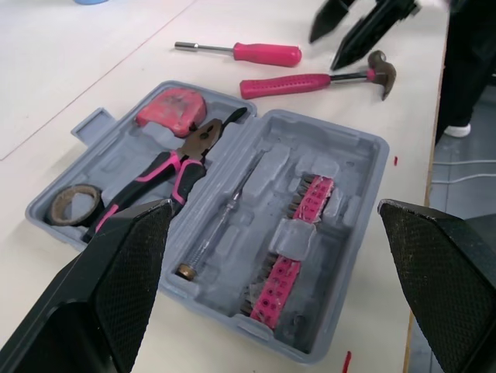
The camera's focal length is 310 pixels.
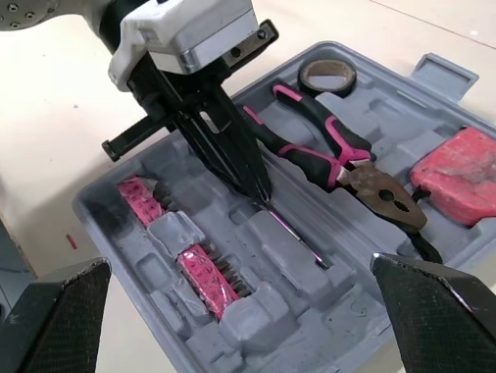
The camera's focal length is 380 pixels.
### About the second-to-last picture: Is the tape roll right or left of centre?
Left.

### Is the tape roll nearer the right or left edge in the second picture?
Right.

